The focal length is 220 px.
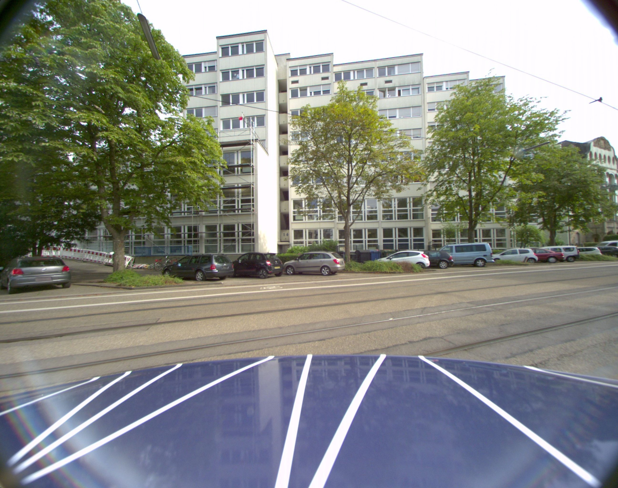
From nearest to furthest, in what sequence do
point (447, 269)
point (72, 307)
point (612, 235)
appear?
point (72, 307) < point (447, 269) < point (612, 235)

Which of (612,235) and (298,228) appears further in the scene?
(612,235)

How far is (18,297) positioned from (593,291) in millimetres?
23904

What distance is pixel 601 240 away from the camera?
35182 mm

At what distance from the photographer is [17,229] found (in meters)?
12.0

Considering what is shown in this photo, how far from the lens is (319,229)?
88.0 ft

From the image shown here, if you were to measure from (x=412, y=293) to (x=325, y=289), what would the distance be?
157 inches

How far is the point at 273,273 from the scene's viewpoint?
12.4 m

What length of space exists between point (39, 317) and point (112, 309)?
161 cm

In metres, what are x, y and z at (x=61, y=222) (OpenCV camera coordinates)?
(-14.98, -1.46, 13.06)

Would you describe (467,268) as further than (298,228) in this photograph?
No

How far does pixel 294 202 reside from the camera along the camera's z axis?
2854 cm

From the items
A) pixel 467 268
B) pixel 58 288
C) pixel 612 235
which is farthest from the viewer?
pixel 612 235

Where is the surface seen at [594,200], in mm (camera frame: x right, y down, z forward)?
(27010, -4350, 20621)

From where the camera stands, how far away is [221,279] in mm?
12295

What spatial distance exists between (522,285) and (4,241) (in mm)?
28330

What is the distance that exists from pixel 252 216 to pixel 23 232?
13845 millimetres

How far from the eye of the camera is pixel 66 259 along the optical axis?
19.6 m

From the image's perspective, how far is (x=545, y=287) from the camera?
1020cm

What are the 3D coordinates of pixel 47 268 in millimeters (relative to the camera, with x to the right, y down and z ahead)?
(-11165, 924, 9233)

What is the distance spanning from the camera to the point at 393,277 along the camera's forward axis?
13.8 metres

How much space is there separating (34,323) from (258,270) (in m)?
7.95

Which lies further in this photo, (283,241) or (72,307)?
(283,241)
